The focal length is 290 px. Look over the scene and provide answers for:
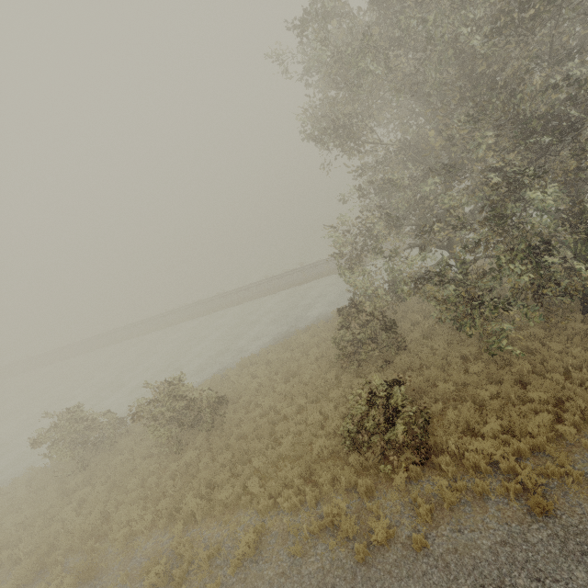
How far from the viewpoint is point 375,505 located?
7.57 m

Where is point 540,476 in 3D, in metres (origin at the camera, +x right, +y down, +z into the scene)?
(5.56, 4.11, 6.63)

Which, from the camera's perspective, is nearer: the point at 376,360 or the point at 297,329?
the point at 376,360

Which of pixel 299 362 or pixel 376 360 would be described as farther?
pixel 299 362

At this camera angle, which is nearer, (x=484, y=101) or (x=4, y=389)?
(x=484, y=101)

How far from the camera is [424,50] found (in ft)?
28.7

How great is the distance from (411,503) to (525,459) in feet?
10.4

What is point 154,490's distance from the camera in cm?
1045

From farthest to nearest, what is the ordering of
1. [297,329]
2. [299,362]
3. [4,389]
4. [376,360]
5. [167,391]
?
[4,389] > [297,329] > [299,362] > [376,360] > [167,391]

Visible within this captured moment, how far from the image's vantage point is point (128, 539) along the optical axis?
9531 mm

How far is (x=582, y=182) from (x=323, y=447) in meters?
11.1

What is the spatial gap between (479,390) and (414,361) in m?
2.98

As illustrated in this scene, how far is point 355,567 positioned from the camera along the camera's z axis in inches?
264

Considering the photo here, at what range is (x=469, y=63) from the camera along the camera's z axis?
8.41 metres

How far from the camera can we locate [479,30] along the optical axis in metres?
7.39

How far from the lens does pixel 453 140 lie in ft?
34.7

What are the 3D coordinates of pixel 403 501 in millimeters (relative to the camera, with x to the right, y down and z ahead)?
(2862, 5401, 7664)

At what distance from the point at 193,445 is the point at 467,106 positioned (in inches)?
615

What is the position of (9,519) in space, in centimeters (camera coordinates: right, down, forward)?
(-1149, 911, 1188)

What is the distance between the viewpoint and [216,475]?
34.3ft

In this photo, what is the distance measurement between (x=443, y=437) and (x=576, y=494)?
2.85 meters

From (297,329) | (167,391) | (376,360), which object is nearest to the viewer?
(167,391)

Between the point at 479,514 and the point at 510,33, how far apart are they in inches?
451
